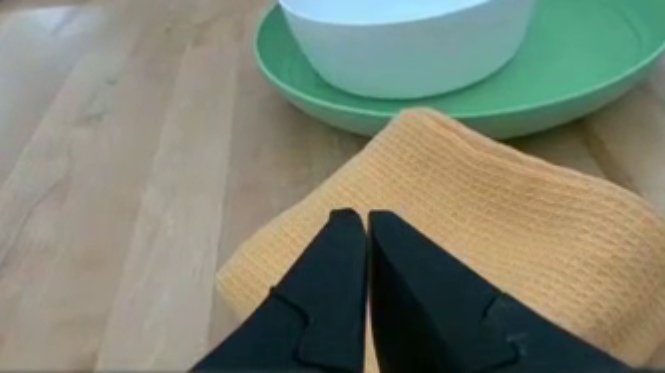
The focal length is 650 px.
Input: depth from camera for the spot at (614, 94)
A) 103.8 cm
B) 31.4 cm
C) 188.8 cm
D) 57.1 cm
Output: B)
Input: What is the Euclidean distance between the spot at (330, 232) and the spot at (522, 212)?
A) 7.5 cm
B) 13.8 cm
Output: B)
Input: Estimate the real-world distance between the spot at (614, 94) and the spot at (620, 268).
A) 14.2 cm
B) 22.8 cm
Output: A)
Input: Can you tell how far the spot at (212, 132) is from the camera?
A) 39.6 cm
B) 58.5 cm
Output: A)
Input: What's the camera's distance to the spot at (522, 212)?
A) 47.3 cm
B) 21.9 cm
C) 14.9 cm
D) 32.2 cm
Output: B)
Input: So which is further, the spot at (330, 232) or the spot at (202, 78)?
A) the spot at (202, 78)
B) the spot at (330, 232)
Output: A)
